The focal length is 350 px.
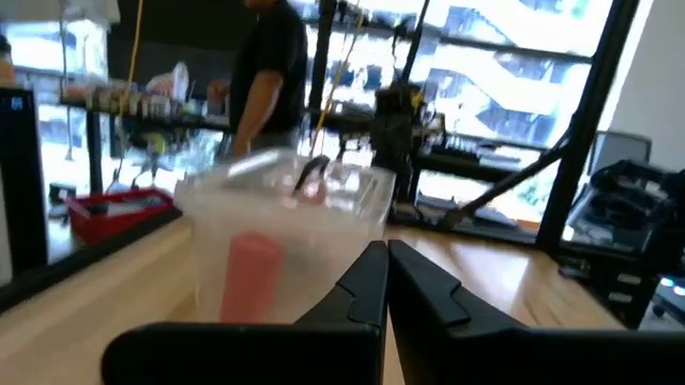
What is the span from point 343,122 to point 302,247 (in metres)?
0.37

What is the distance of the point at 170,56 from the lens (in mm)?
3368

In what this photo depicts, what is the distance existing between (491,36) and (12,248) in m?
3.46

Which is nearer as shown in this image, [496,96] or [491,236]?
[491,236]

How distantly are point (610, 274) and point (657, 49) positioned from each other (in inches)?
115.84

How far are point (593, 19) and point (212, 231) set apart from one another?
3614mm

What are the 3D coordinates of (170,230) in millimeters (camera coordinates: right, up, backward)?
(-302, -60, -595)

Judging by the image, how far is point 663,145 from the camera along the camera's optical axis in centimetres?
276.9

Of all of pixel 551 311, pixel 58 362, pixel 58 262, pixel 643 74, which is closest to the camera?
pixel 58 362

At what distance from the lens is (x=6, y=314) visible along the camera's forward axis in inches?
13.59

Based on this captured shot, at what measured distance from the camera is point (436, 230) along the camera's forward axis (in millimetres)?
867

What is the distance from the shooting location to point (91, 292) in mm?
396

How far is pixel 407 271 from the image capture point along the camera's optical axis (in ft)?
0.26

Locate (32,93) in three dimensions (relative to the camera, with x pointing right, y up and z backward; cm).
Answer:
(-122.3, 40.1, -133.9)

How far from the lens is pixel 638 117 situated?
9.132 ft

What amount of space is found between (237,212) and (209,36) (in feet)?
11.75

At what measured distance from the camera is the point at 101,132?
2.71 m

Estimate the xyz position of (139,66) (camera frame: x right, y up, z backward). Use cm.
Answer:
(-204.8, 128.6, -340.9)

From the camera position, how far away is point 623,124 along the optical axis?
281.7 cm

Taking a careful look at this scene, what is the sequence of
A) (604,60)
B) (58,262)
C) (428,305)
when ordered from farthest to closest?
(604,60) > (58,262) > (428,305)

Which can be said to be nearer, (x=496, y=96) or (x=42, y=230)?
(x=42, y=230)

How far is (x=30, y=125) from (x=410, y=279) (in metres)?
1.84

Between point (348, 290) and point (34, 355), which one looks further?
point (34, 355)
